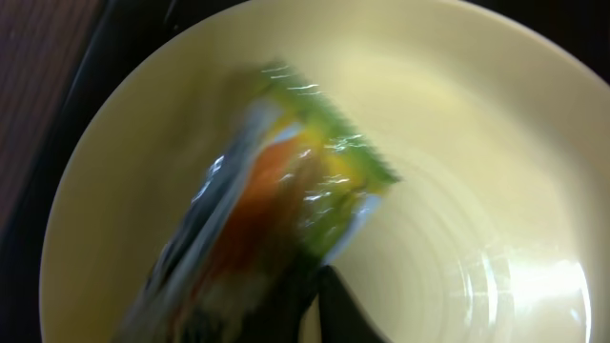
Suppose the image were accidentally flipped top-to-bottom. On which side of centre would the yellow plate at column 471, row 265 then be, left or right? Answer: Right
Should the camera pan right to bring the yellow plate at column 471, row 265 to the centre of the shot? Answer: Yes
